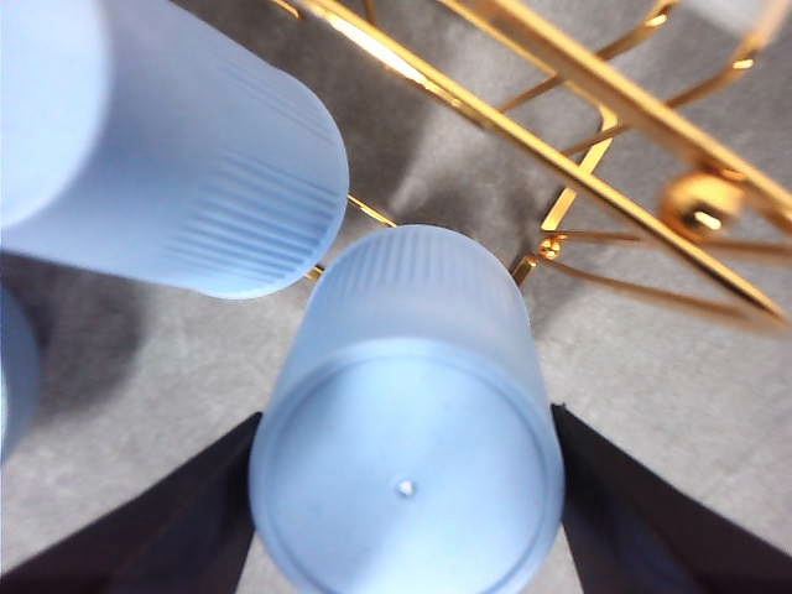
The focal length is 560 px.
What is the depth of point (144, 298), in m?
0.248
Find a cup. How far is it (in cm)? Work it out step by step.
Position in the image: (408, 470)
Endpoints: (270, 409), (548, 409)
Apparent size = 548 - 270 = 278 px
Real size ≈ 5.0 cm
Distance = focal length · real size / apparent size = 560 · 5.0 / 278 = 10.1 cm
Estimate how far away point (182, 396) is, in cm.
25.5
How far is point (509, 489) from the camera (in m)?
0.101
